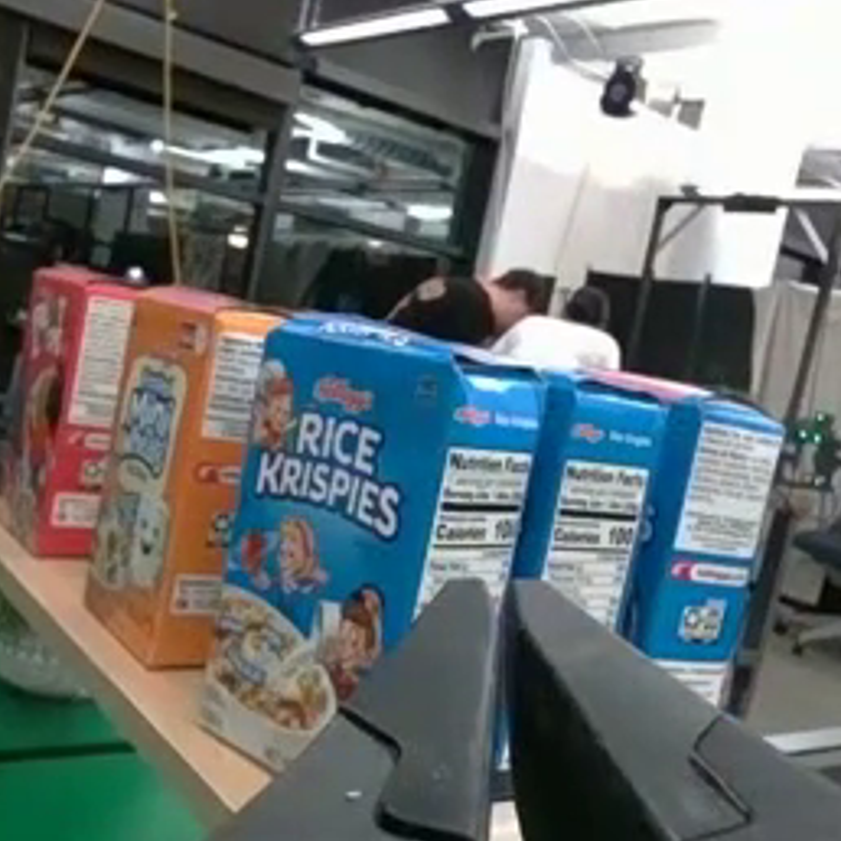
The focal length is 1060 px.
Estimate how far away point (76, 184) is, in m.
3.941
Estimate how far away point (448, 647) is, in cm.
8.8
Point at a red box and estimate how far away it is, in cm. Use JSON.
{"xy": [79, 314], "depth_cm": 44.6}
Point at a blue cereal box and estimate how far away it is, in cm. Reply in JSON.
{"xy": [399, 415], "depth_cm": 26.8}
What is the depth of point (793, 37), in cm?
433.0
